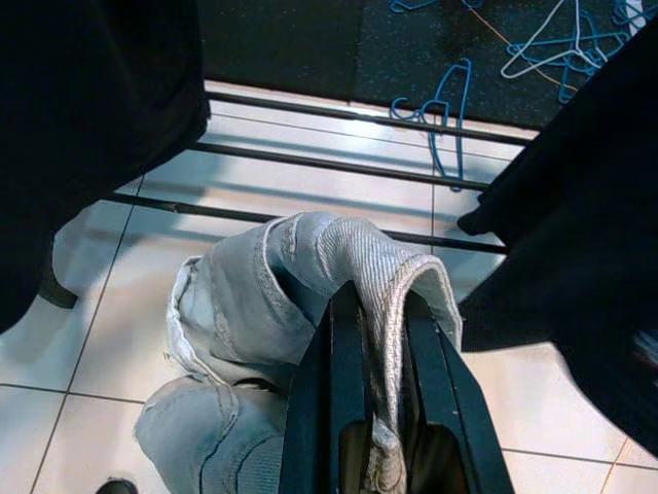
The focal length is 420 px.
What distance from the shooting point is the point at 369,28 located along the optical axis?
93.4 centimetres

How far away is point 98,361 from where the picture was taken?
0.653m

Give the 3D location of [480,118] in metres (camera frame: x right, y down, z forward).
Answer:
(0.315, -0.255, 0.869)

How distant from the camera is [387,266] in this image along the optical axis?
3.32 inches

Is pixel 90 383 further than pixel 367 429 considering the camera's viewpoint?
Yes

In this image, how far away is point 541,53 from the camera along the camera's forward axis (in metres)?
0.943

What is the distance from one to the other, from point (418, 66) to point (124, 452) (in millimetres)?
900

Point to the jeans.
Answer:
(257, 300)

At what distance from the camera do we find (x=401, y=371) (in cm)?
7.5

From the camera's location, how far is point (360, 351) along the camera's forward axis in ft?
0.243

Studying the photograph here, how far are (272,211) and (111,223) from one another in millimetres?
283

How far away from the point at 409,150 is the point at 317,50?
303 millimetres

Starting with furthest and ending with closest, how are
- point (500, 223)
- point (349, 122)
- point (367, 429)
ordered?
point (349, 122), point (500, 223), point (367, 429)

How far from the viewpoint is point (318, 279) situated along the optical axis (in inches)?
4.40

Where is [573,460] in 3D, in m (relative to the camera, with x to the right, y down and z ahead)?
(0.399, 0.361, 0.680)

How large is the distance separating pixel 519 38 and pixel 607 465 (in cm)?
88.1

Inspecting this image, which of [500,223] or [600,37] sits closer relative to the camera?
[500,223]

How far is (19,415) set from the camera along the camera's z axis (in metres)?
0.615
